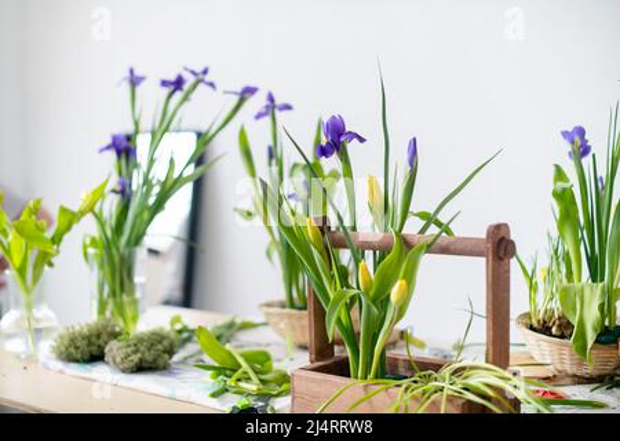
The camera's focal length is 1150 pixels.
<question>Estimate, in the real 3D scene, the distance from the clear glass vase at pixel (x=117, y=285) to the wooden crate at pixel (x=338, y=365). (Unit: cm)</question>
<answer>62.9</answer>
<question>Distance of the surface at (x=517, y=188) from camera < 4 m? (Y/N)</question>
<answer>Y.</answer>
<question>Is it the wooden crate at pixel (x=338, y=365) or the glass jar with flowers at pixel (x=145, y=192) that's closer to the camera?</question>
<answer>wooden crate</answer>
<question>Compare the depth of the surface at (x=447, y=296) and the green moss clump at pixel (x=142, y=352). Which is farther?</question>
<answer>surface at (x=447, y=296)</answer>
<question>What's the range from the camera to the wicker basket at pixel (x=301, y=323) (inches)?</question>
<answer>82.1</answer>
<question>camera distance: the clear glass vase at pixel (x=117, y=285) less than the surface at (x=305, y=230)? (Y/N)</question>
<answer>N.</answer>
